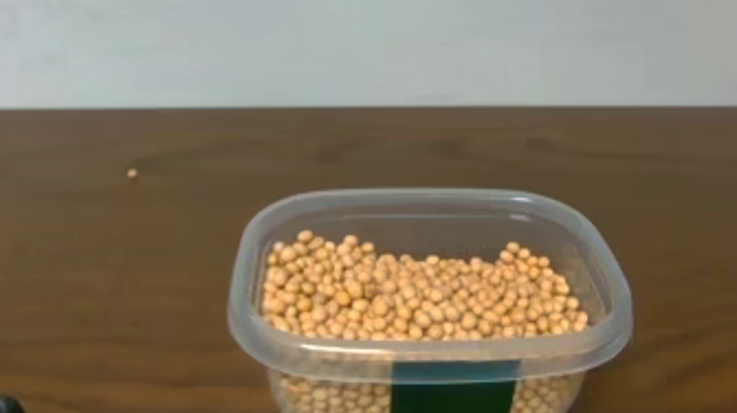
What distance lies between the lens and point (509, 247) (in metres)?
0.34

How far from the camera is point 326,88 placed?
0.62 meters

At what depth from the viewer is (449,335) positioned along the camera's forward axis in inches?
10.96

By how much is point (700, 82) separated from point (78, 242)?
0.53 meters

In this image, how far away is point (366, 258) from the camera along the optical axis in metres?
0.33

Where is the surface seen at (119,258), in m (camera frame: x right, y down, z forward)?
(-0.148, 0.031, 0.426)

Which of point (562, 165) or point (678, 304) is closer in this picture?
point (678, 304)

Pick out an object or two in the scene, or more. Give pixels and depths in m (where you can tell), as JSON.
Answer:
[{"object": "tan beans", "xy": [425, 284], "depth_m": 0.318}, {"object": "clear container", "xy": [606, 328]}]

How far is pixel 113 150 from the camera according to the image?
548mm

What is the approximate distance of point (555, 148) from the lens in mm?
561

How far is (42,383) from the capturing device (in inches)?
13.25

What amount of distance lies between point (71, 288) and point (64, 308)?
0.02 m

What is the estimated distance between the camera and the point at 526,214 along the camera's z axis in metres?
0.34

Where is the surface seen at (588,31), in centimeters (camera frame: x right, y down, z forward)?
(18.6, -14.8, 60.3)

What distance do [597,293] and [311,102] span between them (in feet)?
1.24

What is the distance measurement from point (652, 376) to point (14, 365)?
31.1cm

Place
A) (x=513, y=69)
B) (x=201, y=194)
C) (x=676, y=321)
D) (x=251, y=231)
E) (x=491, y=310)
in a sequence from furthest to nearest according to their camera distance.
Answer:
(x=513, y=69)
(x=201, y=194)
(x=676, y=321)
(x=251, y=231)
(x=491, y=310)

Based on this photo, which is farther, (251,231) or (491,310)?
(251,231)
